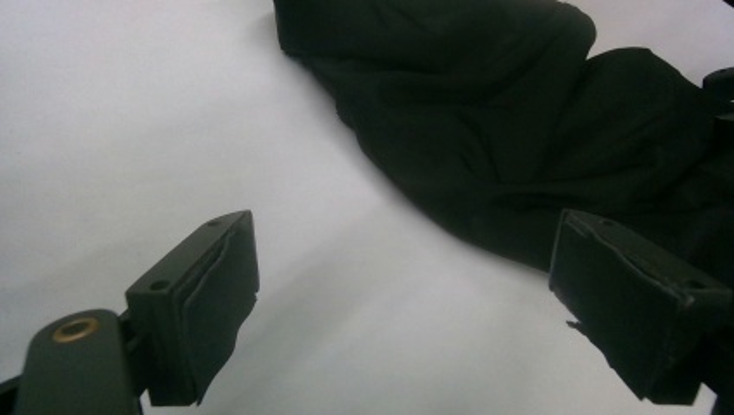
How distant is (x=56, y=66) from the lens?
0.521ft

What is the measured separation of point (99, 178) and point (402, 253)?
0.12 meters

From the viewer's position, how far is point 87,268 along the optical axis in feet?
0.41

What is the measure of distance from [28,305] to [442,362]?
13.8cm

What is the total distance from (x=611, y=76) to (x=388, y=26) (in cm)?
13.1

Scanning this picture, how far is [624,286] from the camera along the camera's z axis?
0.233 ft

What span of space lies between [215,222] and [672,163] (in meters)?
0.23

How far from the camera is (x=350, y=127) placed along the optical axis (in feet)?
0.60

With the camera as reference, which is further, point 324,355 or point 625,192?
point 625,192

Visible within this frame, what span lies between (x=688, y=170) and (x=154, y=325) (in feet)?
0.86

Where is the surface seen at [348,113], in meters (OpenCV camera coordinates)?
(-0.009, -0.045, 0.180)

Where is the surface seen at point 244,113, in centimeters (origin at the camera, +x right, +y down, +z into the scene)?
(-5.6, -4.3, 17.2)

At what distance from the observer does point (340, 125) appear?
0.599 feet

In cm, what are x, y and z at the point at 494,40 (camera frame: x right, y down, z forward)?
(6.9, -9.0, 20.2)

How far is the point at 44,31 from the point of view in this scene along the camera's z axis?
0.17m

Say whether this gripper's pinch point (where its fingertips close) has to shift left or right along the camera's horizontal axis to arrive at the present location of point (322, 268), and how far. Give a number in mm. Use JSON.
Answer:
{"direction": "left", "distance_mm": 27}

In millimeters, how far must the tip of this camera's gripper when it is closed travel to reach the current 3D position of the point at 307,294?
48

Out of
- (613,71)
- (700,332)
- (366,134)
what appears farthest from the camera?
(613,71)

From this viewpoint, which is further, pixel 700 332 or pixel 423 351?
pixel 423 351

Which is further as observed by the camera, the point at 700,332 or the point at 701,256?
the point at 701,256

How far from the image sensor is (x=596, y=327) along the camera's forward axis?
0.08 meters

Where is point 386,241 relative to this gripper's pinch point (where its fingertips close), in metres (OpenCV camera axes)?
(-0.001, 0.007, 0.045)

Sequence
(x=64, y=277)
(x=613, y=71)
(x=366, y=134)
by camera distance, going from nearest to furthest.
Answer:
(x=64, y=277), (x=366, y=134), (x=613, y=71)

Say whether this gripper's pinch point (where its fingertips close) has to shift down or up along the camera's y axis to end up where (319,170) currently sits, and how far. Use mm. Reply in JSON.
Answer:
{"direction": "up", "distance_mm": 24}

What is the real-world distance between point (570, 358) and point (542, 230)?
0.05 metres

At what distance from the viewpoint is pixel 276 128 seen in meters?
0.17

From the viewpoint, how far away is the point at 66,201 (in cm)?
13.3
